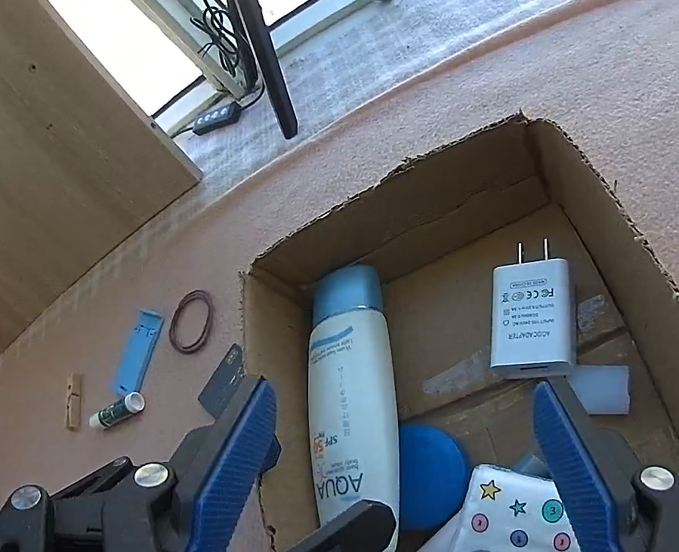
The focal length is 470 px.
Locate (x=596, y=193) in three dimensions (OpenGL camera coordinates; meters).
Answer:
(0.100, 0.032, -0.162)

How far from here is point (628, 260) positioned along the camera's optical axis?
15.5 cm

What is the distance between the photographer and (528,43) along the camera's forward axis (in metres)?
0.294

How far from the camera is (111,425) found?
35.8cm

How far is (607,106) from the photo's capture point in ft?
0.776

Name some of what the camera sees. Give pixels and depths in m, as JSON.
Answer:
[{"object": "box", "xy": [627, 228], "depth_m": 0.143}]

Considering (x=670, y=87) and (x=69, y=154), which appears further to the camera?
(x=69, y=154)

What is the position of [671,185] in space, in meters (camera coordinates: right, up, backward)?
(0.173, 0.047, -0.196)

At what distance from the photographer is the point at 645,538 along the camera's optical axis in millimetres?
56

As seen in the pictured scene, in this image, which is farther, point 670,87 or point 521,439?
point 670,87

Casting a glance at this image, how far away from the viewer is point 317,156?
0.358 meters

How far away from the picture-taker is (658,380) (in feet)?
0.523

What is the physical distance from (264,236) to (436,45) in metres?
0.213

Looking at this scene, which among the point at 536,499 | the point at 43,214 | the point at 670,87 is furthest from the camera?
the point at 43,214

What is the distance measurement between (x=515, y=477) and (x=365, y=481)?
0.206 feet

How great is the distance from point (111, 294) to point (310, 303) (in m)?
0.296

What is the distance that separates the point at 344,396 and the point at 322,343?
3.3 cm

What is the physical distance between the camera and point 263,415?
4.29 inches
